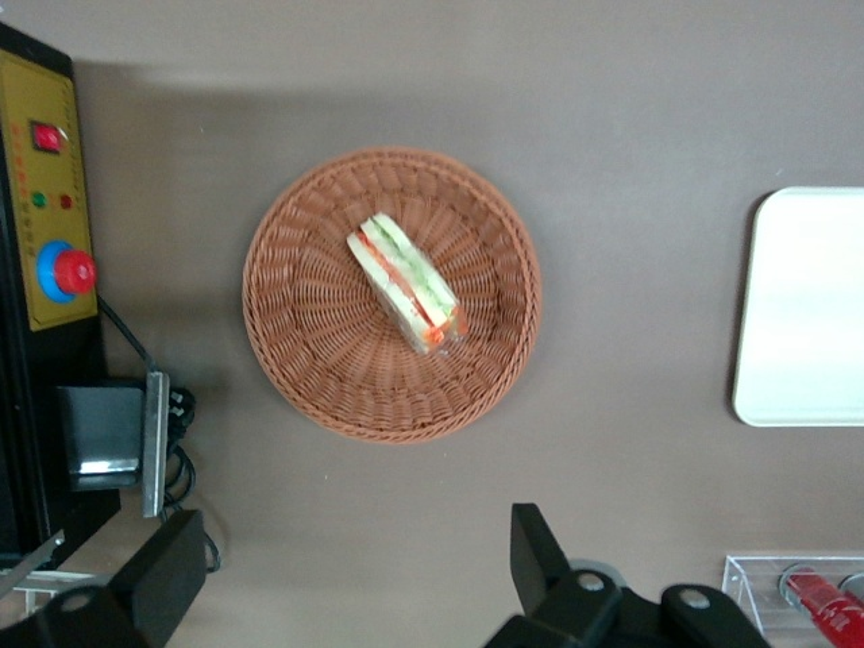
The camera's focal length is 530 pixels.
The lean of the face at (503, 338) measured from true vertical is 34 deg.
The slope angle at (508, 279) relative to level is 60 deg.
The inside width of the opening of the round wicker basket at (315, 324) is 0.27 metres.
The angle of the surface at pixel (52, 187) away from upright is 3 deg.
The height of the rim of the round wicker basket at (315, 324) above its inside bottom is 0.04 metres.
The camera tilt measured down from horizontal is 79 deg.
